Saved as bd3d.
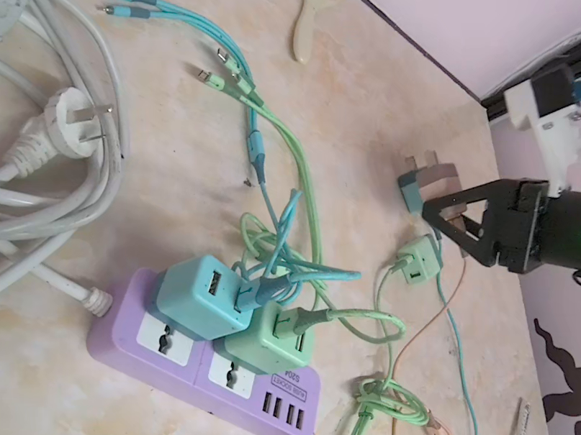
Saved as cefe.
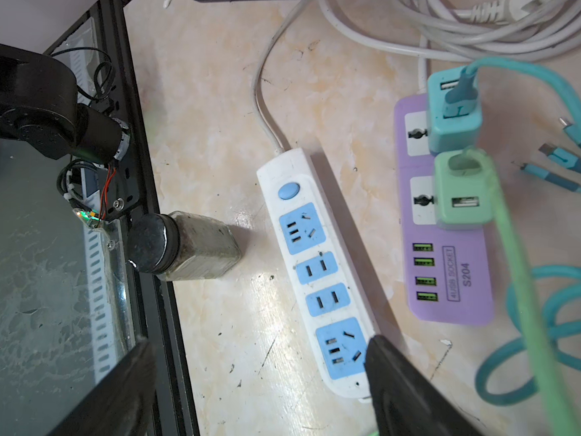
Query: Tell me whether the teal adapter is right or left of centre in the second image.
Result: right
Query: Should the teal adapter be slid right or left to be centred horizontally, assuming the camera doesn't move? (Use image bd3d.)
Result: right
